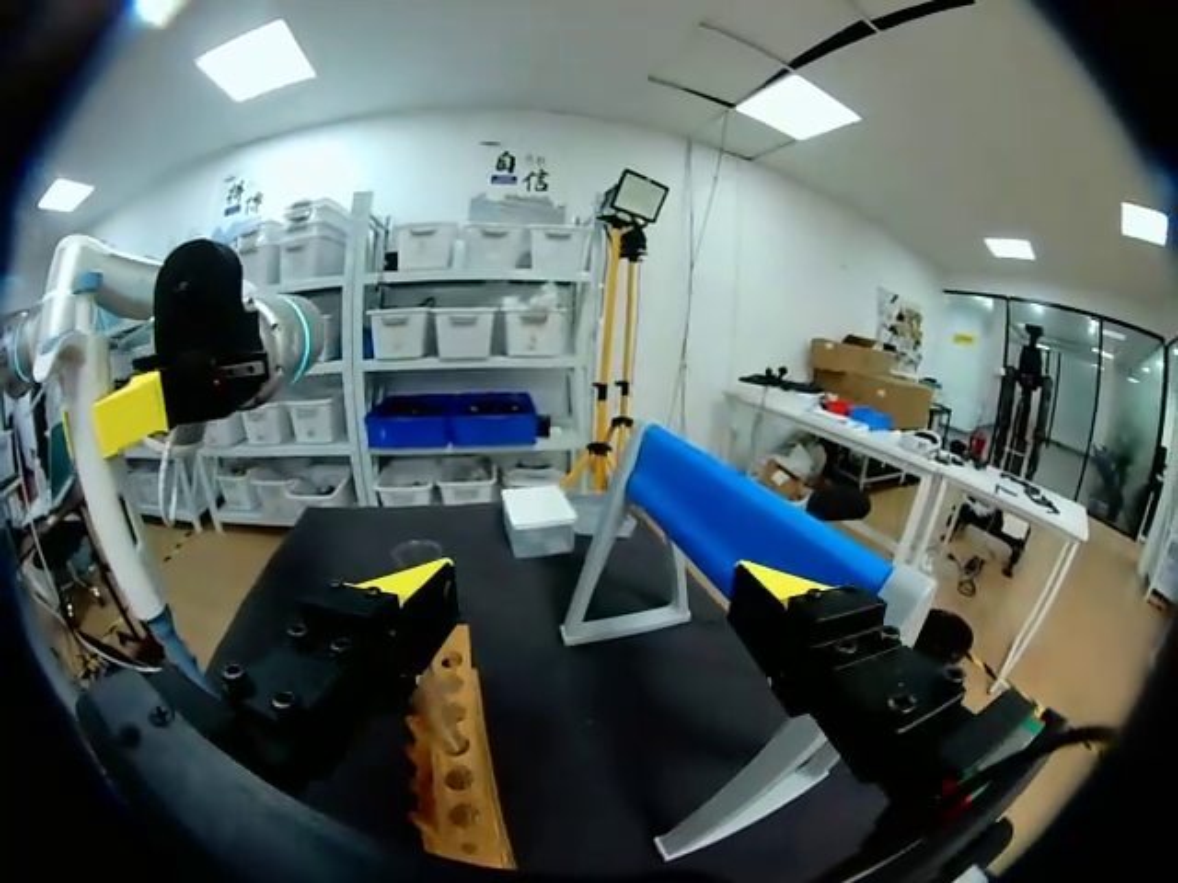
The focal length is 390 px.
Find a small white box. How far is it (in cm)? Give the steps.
Pixel: (538, 514)
Edge pixels: (506, 525), (574, 519)
Size in pixels = √((574 − 506)² + (525 − 519)²) = 68 px
True size ≈ 10.5 cm
Distance from the camera = focal length × true size ÷ size in pixels = 390 × 10.5 ÷ 68 = 60.2 cm
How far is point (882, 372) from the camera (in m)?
2.977
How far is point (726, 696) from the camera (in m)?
0.326
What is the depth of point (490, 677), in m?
0.347
